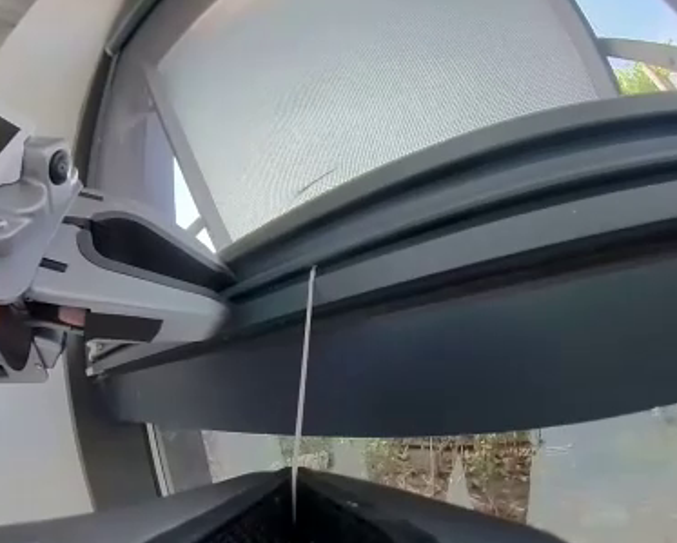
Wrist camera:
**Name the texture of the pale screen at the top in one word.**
Mesh

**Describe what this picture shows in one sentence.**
A close wide-angle view shows a dark window frame with a pale screen above it, a grey mechanical device with a camera lens on the left, and plants visible through the glass below.

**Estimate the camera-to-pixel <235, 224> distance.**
59.6cm

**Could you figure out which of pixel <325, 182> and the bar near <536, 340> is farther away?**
Pixel <325, 182>

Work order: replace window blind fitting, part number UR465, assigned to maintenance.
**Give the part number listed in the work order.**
UR465

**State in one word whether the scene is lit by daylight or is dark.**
Daylight

